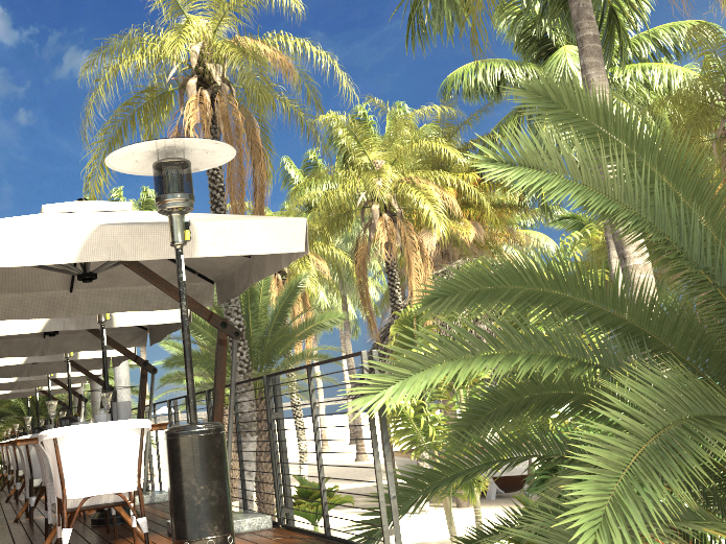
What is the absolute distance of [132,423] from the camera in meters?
5.03

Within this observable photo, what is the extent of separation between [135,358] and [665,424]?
6.91m

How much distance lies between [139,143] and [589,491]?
274 centimetres

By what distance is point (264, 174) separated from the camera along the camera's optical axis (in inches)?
791

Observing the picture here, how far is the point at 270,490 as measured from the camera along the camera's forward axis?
2116 cm

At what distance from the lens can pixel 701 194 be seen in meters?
5.27

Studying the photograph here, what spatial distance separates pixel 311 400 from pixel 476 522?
10.5 m

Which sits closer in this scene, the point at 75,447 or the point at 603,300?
the point at 75,447

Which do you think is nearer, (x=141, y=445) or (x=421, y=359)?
(x=421, y=359)

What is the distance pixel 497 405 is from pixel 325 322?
49.6ft

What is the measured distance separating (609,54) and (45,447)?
12.4 m

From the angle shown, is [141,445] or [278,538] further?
[278,538]

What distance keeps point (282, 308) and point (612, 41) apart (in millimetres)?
9497

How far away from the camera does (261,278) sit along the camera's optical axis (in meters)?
6.53

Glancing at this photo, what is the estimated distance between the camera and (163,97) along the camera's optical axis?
840 inches

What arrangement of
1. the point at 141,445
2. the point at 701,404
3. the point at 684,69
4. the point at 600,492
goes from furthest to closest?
1. the point at 684,69
2. the point at 141,445
3. the point at 701,404
4. the point at 600,492

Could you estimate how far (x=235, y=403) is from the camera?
704cm

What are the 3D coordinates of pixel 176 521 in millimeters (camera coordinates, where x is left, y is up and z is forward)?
(911, -1212, 4523)

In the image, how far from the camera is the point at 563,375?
244 inches

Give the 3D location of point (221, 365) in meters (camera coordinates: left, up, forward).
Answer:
(0.98, -0.65, 6.44)

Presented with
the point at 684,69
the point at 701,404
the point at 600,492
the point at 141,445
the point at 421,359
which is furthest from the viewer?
the point at 684,69

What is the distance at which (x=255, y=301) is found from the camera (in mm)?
21267

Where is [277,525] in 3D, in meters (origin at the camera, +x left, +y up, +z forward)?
(0.57, -1.67, 6.18)
